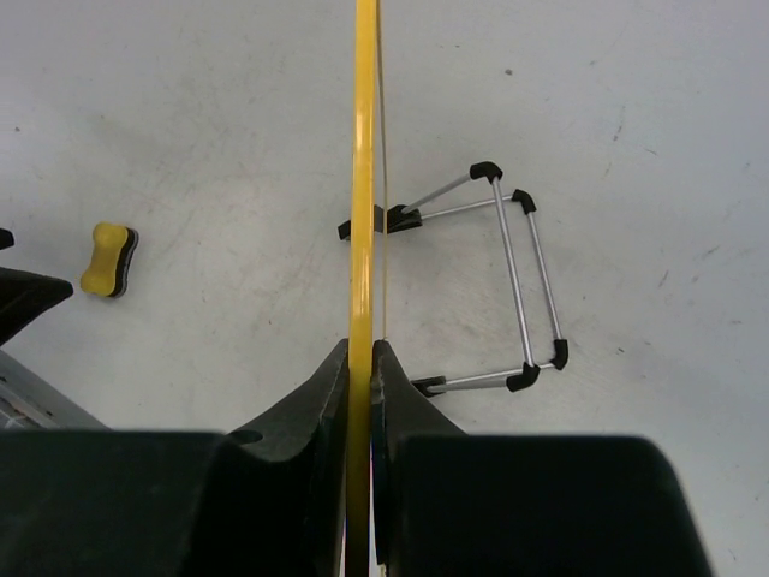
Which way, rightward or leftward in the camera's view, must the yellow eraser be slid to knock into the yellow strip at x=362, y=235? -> rightward
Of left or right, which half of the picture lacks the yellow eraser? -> right
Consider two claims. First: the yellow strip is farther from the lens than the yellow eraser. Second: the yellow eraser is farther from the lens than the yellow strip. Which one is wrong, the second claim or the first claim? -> the first claim
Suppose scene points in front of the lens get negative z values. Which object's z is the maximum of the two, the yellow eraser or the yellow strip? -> the yellow strip
